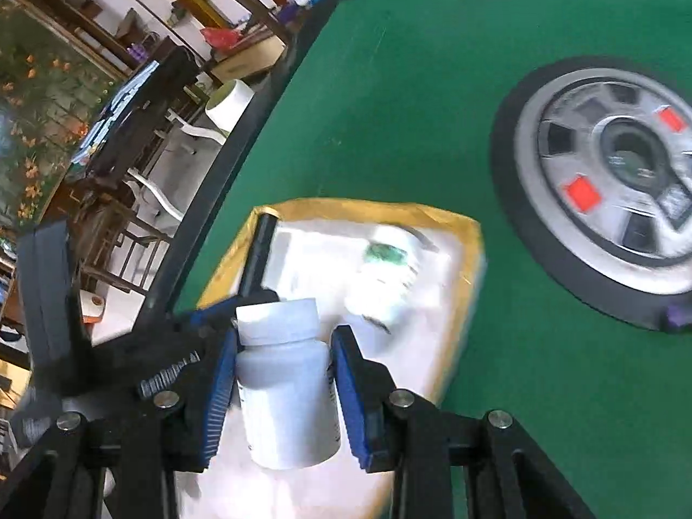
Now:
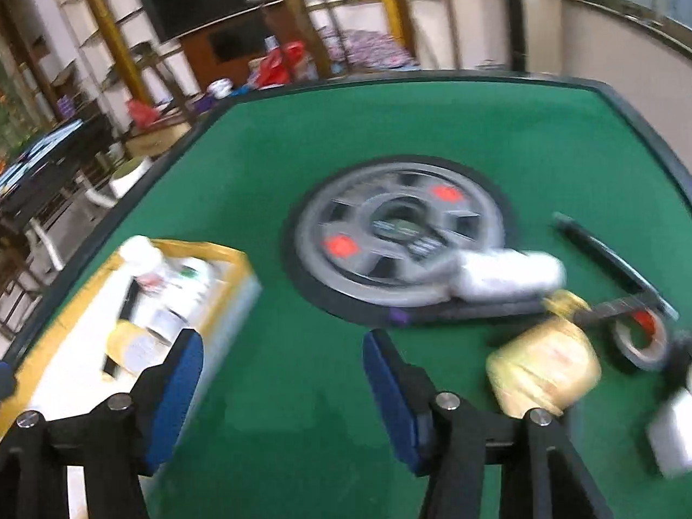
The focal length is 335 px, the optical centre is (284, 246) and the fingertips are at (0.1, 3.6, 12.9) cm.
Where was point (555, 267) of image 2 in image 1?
out of view
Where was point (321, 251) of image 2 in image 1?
[559, 201]
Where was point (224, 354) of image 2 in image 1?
[454, 372]
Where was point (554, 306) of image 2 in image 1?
out of view
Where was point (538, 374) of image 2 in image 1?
out of view
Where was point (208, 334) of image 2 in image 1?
[447, 355]
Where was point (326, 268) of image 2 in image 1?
[571, 229]
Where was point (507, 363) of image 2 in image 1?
out of view
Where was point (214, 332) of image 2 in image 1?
[451, 350]
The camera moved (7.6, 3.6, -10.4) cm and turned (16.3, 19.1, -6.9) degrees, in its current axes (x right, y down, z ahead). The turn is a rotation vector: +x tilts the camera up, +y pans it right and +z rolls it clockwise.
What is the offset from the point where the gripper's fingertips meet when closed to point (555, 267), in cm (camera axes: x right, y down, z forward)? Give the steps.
Same point in image 1: out of view, so can't triangulate
Estimated depth ≈ 18.3 cm
Right of the camera ≈ 19.7 cm
Down from the camera ≈ 1.5 cm
From the fingertips = (right, down, depth) − fingertips = (19.7, 1.5, 18.3) − (0.1, 3.6, 12.9) = (19.6, -2.1, 5.4) cm
Between the fingers? no
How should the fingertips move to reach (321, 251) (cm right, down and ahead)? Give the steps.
Same point in image 1: (559, 201)
Lens distortion: too large to triangulate
Estimated depth ≈ 30.7 cm
Right of the camera = (x − centre x) × depth / focal length = (321 − 284) × 30.7 / 335 = 3.4 cm
Down from the camera = (y − centre y) × depth / focal length = (251 − 246) × 30.7 / 335 = 0.5 cm
From the fingertips = (right, down, depth) − fingertips = (3.4, 0.5, 30.7) − (0.1, 3.6, 12.9) = (3.3, -3.1, 17.8) cm
Between the fingers? no
